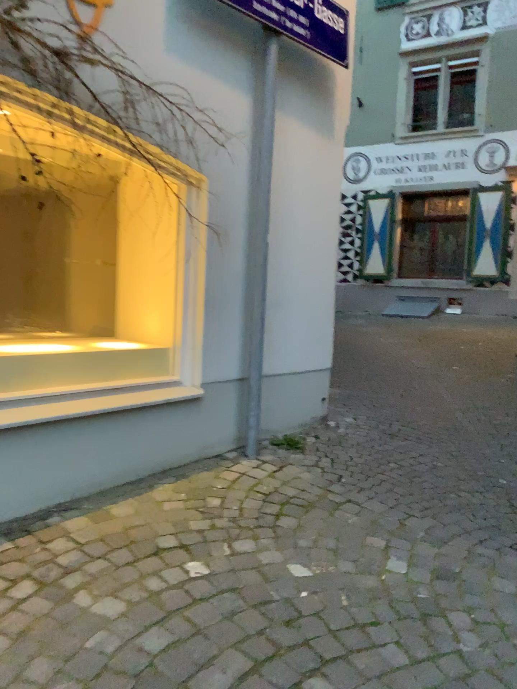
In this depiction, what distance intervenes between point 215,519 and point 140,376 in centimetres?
87

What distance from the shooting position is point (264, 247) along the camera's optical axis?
3240mm

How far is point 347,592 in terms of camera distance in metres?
2.04

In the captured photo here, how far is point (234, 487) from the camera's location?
9.34 feet

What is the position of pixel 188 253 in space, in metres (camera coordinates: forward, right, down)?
(2.90, -0.35, -0.43)

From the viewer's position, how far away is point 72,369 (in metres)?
2.77

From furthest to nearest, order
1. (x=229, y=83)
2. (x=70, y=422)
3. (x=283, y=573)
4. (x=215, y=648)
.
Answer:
(x=229, y=83), (x=70, y=422), (x=283, y=573), (x=215, y=648)

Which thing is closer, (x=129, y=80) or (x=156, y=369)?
(x=129, y=80)

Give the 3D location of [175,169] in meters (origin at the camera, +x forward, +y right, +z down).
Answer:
(2.47, -0.36, -0.72)

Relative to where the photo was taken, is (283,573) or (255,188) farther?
(255,188)

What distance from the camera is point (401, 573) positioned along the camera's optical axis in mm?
2193

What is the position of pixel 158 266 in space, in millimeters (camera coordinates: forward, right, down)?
(3160, -546, -390)

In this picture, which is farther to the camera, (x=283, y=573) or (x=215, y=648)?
(x=283, y=573)

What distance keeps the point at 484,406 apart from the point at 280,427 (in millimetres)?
2164

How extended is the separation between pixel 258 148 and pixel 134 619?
92.7 inches

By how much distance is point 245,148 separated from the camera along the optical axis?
10.2ft

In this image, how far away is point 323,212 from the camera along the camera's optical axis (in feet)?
12.2

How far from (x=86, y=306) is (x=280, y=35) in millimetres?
2543

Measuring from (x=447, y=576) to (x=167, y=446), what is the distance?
1.48 m

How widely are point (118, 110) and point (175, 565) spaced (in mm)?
1771

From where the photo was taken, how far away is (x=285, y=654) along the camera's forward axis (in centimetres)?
170

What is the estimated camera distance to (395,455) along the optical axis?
141 inches

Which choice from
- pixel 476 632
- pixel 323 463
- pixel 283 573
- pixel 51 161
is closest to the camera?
pixel 476 632
